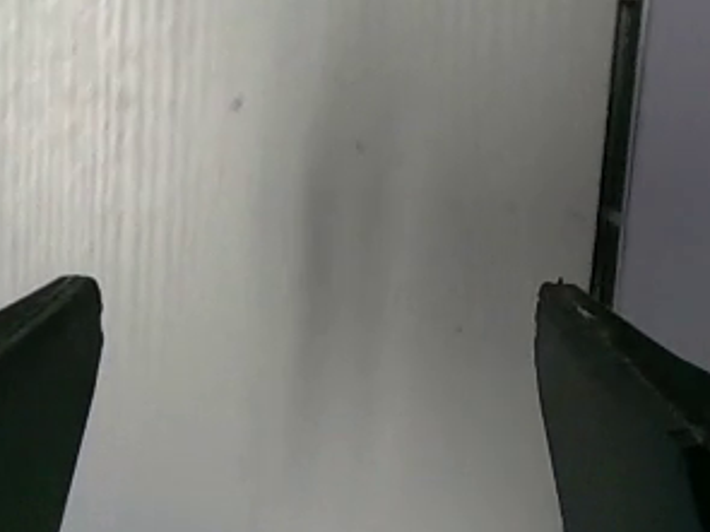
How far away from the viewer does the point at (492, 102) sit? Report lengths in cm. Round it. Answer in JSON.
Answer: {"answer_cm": 26}
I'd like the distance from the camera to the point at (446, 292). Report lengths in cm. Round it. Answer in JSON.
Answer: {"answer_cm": 27}
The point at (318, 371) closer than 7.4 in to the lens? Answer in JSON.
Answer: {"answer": false}
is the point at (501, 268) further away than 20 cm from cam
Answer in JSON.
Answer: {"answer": true}
